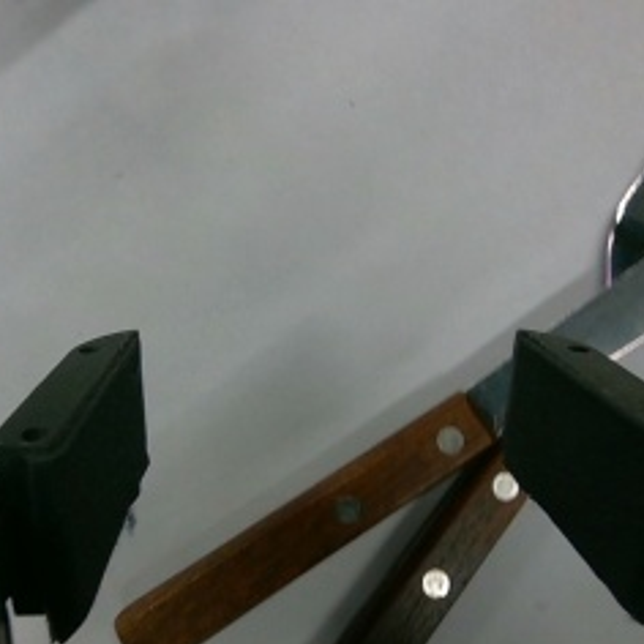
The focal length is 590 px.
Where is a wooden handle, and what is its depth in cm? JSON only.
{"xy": [176, 618], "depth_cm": 13.0}
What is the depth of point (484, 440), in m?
0.131
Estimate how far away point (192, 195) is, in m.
0.145
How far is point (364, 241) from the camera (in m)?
0.143
